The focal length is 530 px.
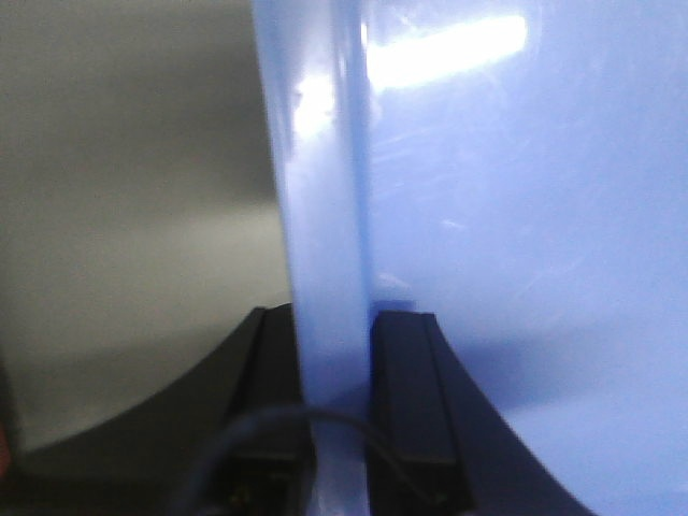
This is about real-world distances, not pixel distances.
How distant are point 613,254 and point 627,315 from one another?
17mm

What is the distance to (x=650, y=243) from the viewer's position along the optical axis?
131 mm

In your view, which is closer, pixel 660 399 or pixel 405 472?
pixel 405 472

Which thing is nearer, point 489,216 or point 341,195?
point 341,195

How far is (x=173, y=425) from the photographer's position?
0.07 metres

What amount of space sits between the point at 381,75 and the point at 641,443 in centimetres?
12.3

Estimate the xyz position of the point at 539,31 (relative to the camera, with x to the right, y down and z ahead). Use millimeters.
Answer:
(45, -44, 117)

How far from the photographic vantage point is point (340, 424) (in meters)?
0.09

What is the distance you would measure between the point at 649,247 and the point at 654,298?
1.4 cm

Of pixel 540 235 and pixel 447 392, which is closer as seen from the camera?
pixel 447 392

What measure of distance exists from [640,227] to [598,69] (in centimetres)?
3.9

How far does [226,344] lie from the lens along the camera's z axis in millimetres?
93

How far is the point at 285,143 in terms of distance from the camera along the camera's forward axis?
8.0 centimetres

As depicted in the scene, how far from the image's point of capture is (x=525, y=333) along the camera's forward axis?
13.2 cm

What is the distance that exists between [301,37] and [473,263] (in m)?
0.07

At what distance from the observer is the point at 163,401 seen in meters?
0.07

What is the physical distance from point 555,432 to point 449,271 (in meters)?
0.06

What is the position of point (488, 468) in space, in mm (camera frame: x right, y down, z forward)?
(19, 28, 65)

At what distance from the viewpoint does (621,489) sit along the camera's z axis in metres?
0.15

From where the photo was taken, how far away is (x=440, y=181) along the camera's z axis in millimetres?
121

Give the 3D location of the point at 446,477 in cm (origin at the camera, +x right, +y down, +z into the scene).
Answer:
(1.4, 3.0, 6.6)
